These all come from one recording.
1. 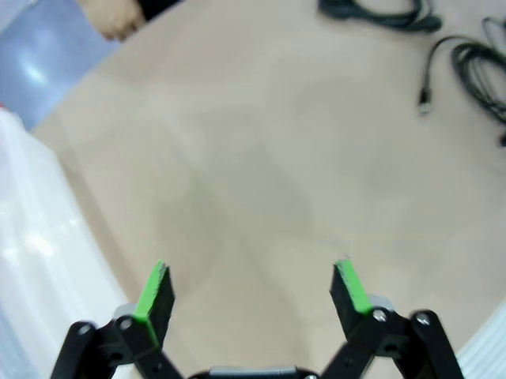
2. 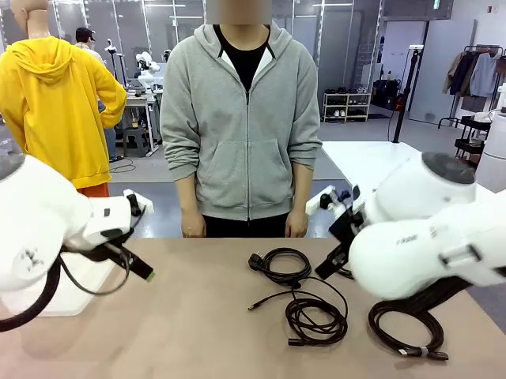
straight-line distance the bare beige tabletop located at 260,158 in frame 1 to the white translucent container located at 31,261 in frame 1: 24.0 cm.
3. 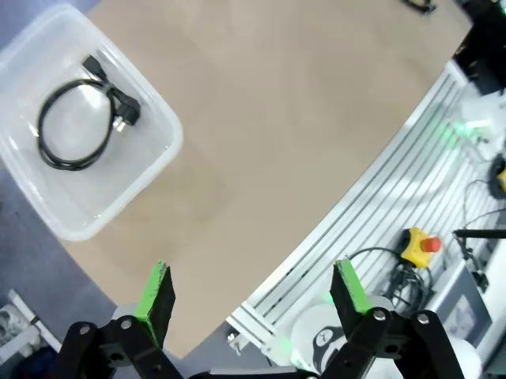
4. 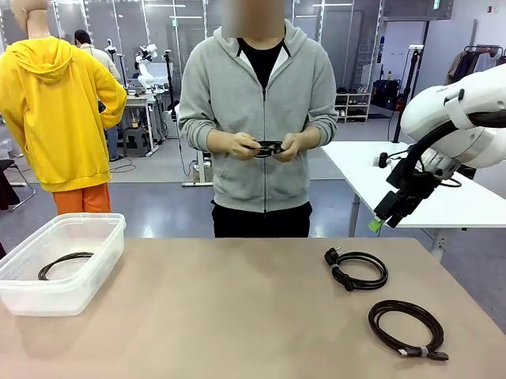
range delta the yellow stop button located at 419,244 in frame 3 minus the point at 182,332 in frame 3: 18.4 cm.
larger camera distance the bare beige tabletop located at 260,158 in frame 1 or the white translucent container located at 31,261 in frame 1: The bare beige tabletop.
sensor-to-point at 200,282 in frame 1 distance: 28.6 cm.
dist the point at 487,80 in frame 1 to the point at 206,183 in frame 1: 41.2 cm.
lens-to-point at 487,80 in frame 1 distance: 28.2 cm.
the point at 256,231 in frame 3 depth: 44.8 cm.
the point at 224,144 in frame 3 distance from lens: 44.6 cm.
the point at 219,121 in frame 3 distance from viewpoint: 44.7 cm.
